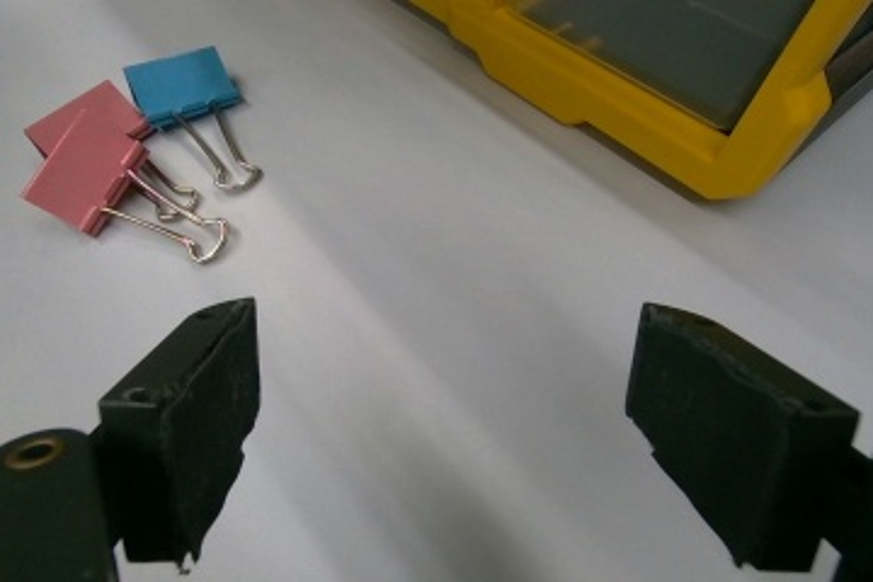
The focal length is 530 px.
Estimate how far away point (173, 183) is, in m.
0.223
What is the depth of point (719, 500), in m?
0.075
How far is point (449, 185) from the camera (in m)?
0.216
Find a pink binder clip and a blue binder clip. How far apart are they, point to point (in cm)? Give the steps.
Pink binder clip: at (88, 175), depth ≈ 20.4 cm
Blue binder clip: at (183, 88), depth ≈ 23.5 cm
Difference in the image plane ≈ 5.2 cm
Depth difference = 23.5 − 20.4 = 3.1 cm
Distance = √(difference in the image plane² + depth difference²) = √(5.2² + 3.1²) = 6.1 cm
